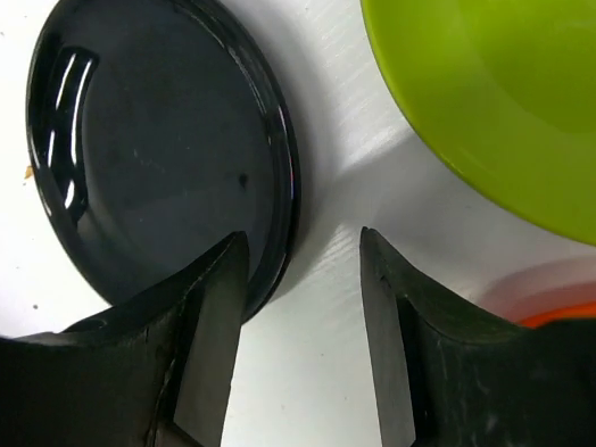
1. Which side of the image centre has room free of the lime green plate seen at (523, 24), right or left?
Left
2. Would cropping away the right half of the photo leave the part of the lime green plate seen at (523, 24) in it?
No
